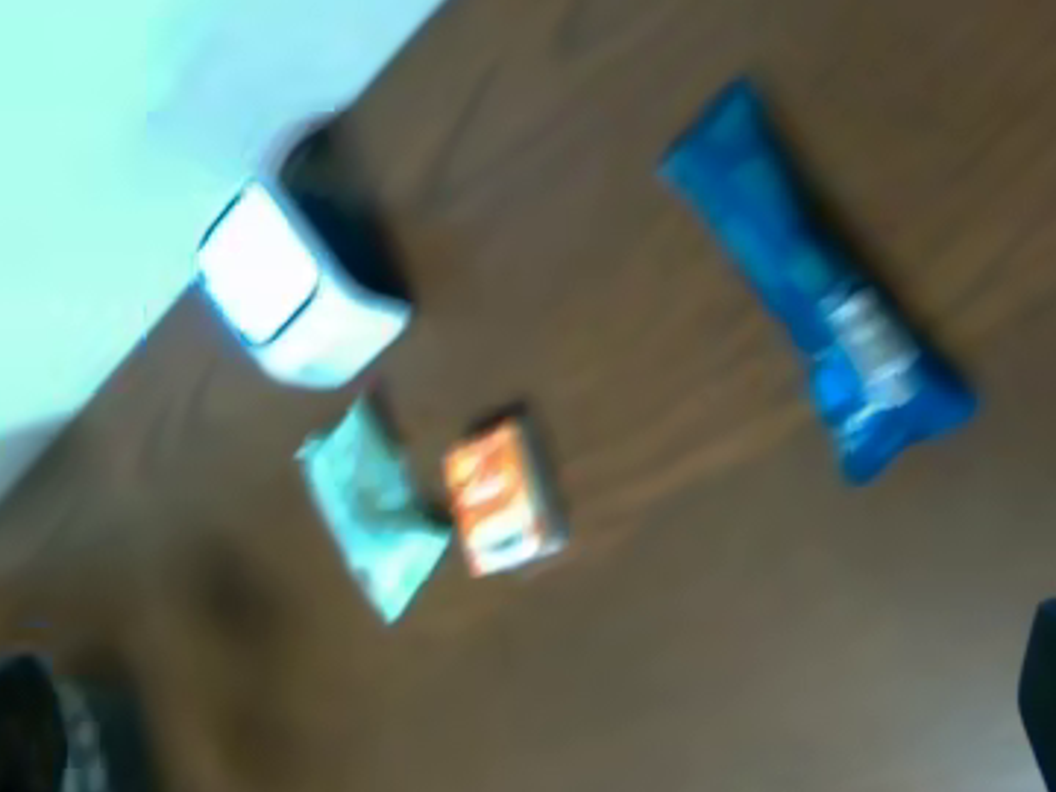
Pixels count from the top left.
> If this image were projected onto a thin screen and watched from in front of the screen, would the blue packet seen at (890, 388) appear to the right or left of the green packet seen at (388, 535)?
right
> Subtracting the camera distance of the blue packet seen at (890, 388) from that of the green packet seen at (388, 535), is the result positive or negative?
positive
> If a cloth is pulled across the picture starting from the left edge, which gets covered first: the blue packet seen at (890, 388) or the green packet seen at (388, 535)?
the green packet
